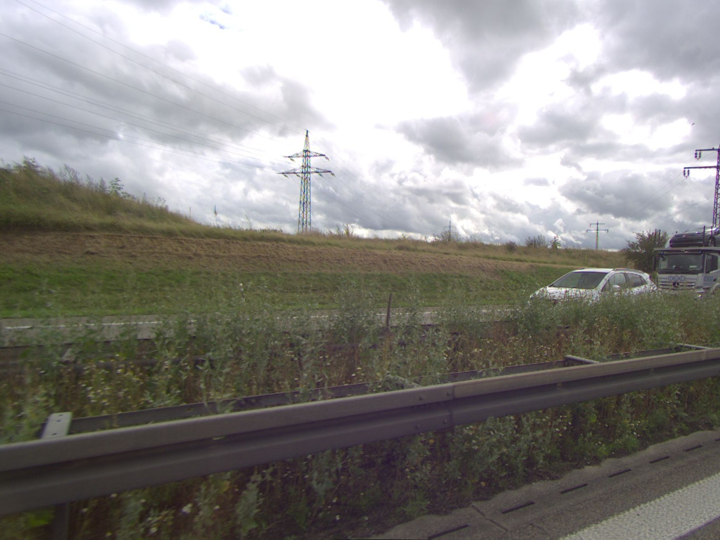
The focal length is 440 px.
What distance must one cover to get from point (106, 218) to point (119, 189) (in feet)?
25.2

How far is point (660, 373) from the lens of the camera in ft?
13.8

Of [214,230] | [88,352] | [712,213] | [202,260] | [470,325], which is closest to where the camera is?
[88,352]

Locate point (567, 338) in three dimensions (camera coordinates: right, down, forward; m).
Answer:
(2.38, 0.76, 4.95)

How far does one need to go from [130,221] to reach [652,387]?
20392 millimetres

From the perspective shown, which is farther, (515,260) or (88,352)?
(515,260)

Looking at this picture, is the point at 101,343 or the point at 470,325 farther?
the point at 470,325

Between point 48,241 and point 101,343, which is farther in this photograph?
point 48,241

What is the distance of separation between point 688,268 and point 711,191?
125 ft

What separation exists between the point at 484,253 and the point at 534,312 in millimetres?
24416

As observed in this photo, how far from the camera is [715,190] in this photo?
49.5 meters

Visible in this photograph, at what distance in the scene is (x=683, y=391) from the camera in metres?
4.82

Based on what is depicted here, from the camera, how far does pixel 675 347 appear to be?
16.3 ft

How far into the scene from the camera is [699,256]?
2320 cm

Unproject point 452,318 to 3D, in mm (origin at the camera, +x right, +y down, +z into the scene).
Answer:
(1132, 567, 5329)

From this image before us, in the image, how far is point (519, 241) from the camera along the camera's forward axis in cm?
3953

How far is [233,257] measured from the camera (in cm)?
2002

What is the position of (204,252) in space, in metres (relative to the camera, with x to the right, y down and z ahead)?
(-6.71, -0.71, 19.61)

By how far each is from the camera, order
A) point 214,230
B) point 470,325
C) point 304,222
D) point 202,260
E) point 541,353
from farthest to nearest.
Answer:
1. point 304,222
2. point 214,230
3. point 202,260
4. point 470,325
5. point 541,353

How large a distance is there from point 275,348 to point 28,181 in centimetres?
2431

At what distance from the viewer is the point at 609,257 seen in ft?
127

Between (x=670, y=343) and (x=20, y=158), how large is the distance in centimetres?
2933

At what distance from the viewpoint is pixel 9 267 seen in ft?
52.1
